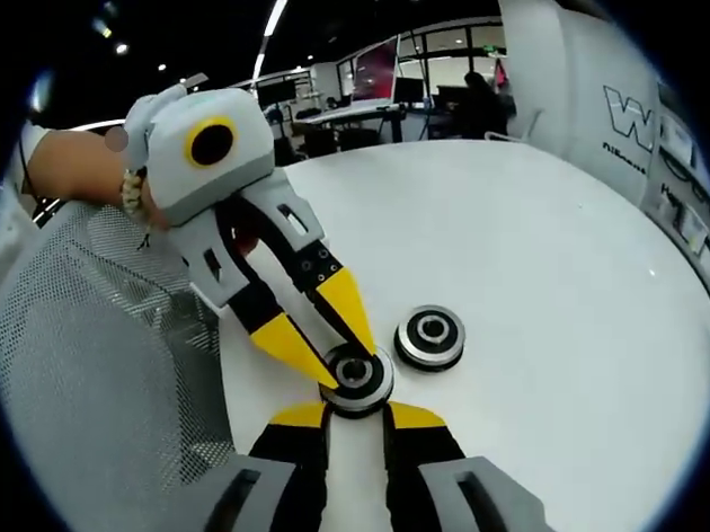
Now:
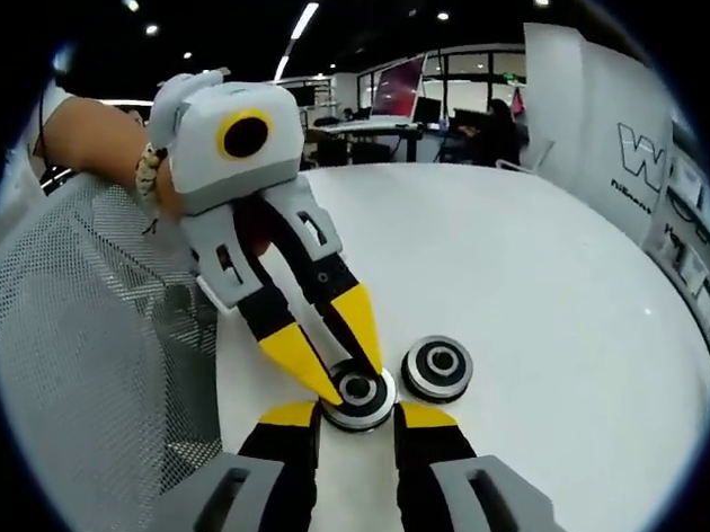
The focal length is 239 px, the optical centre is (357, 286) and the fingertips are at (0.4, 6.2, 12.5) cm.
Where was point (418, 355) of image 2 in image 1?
[409, 326]
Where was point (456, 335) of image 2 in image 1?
[449, 303]
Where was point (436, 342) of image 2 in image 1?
[426, 311]
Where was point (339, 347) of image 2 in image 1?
[333, 332]
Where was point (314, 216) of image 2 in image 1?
[295, 208]
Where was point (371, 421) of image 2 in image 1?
[371, 402]
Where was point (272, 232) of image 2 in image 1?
[257, 229]
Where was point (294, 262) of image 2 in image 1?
[280, 254]
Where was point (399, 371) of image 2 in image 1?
[392, 343]
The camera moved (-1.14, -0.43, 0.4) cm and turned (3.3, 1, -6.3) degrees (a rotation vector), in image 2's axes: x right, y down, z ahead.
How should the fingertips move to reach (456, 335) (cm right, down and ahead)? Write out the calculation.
Same point in image 1: (449, 303)
Lens distortion: too large to triangulate
Depth by eye ~ 16.6 cm
Right of the camera ~ 7.5 cm
Down from the camera ~ 3.7 cm
From the fingertips = (right, down, depth) - fingertips = (7.5, 3.7, 16.6) - (0.4, 6.2, 12.5) = (7.1, -2.5, 4.1) cm
If I closed now, would that point be between the fingertips? no
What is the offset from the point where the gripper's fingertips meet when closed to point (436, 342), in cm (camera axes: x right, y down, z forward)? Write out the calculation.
Same point in image 1: (426, 311)
Lens distortion: too large to triangulate
Depth by eye ~ 14.1 cm
Right of the camera ~ 5.0 cm
Down from the camera ~ 3.5 cm
From the fingertips = (right, down, depth) - fingertips = (5.0, 3.5, 14.1) - (0.4, 6.2, 12.5) = (4.6, -2.7, 1.6) cm
If I closed now, would that point be between the fingertips? no
